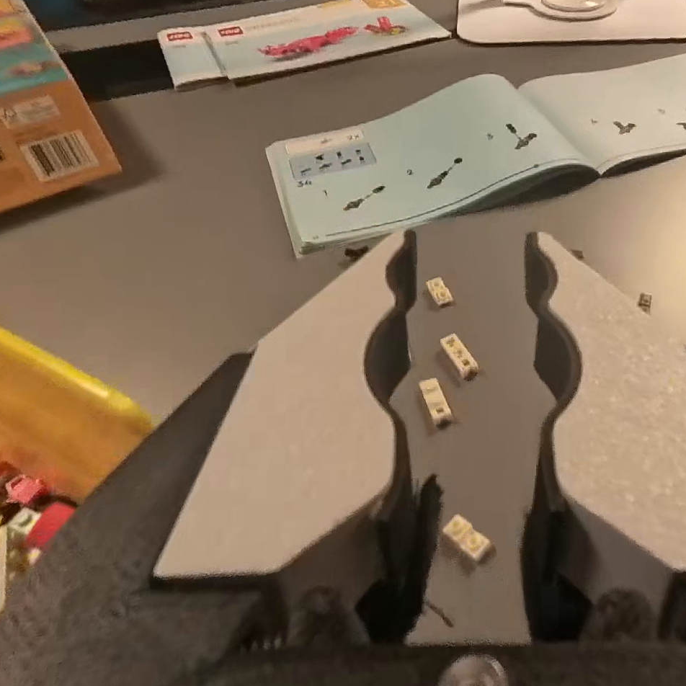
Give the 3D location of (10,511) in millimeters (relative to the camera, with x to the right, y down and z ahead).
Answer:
(-117, 59, 258)

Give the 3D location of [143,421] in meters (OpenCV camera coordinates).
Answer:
(-0.045, 0.017, 0.156)

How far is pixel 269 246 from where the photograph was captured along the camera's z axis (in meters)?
0.346

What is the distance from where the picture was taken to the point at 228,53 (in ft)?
1.706

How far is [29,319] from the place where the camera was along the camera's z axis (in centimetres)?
33.9

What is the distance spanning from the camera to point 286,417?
0.288 feet

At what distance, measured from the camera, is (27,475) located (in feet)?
0.869

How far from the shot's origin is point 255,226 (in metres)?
0.360

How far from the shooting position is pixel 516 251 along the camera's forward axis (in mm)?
305

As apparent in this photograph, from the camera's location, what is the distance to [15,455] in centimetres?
25.6

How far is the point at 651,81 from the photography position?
0.396 meters
